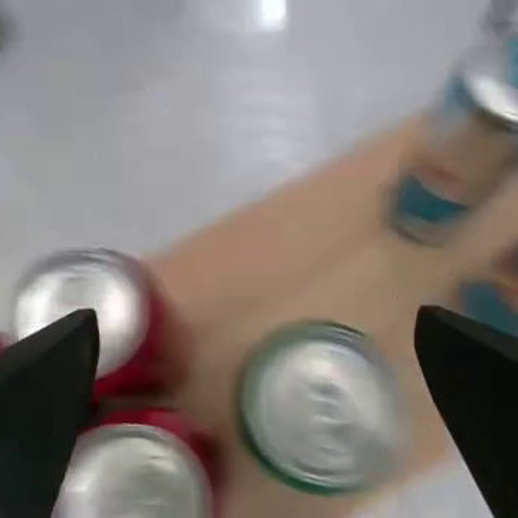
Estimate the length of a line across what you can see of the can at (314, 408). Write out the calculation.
True size: about 5.9 cm
Edges: (239, 408), (400, 408)
Size in pixels = 400 - 239 = 161 px
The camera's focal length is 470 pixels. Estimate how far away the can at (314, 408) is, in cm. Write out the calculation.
Distance from the camera = focal length * true size / size in pixels = 470 * 5.9 / 161 = 17.2 cm
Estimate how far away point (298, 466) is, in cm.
16.6
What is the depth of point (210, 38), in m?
0.434
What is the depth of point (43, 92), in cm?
43.2
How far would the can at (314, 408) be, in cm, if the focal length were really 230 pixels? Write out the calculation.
Distance from the camera = focal length * true size / size in pixels = 230 * 5.9 / 161 = 8.4 cm
